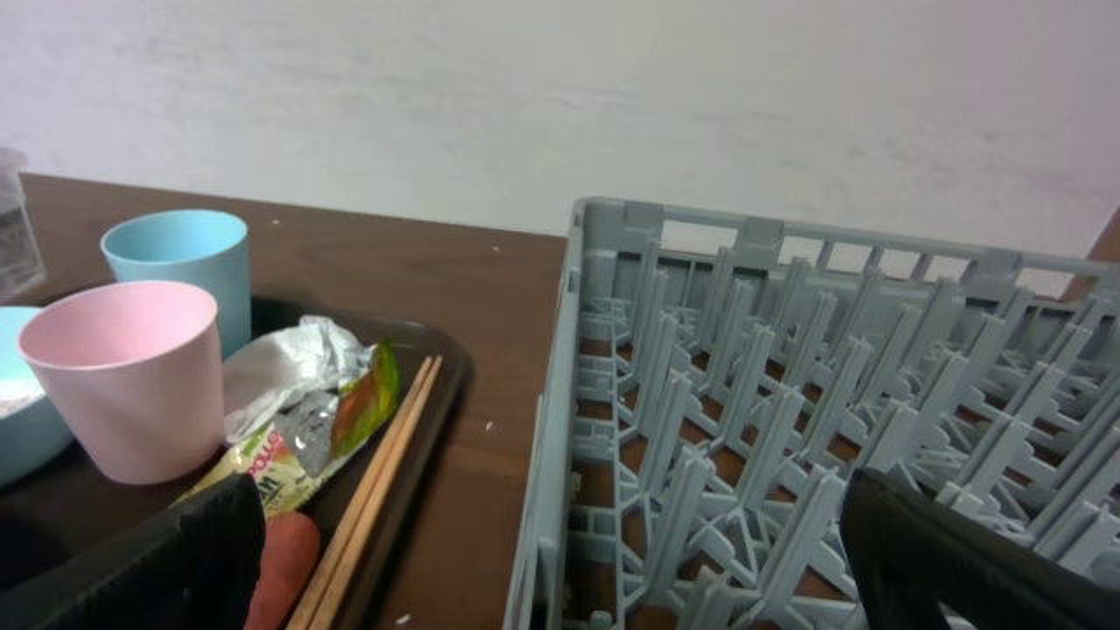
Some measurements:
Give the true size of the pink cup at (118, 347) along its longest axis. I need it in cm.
10.0

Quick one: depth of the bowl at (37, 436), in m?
0.277

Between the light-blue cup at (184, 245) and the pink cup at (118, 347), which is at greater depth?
light-blue cup

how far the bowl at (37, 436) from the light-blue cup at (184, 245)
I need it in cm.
13.4

